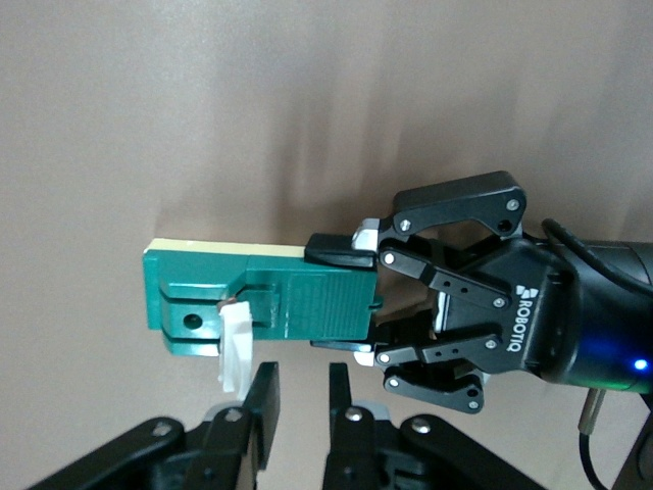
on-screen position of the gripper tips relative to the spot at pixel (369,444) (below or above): above
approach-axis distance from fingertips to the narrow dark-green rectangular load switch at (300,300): 0.043 m
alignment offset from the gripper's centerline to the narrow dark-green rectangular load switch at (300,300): 0.004 m left; 0.027 m up
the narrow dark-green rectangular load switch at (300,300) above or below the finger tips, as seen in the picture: above
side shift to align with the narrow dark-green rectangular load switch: 0.004 m left
